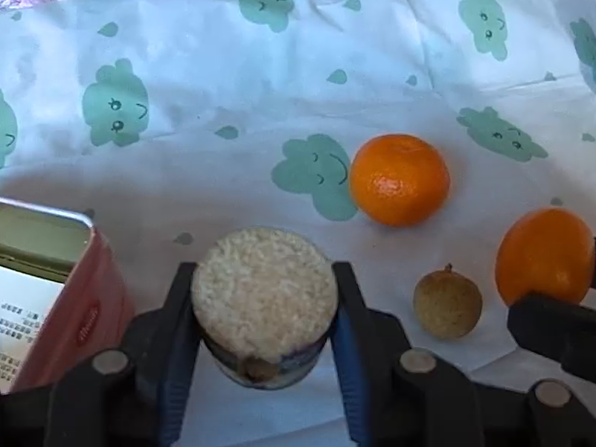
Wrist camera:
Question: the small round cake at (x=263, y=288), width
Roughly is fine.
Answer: 3 cm.

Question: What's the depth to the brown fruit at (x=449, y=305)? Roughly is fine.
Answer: 15 cm.

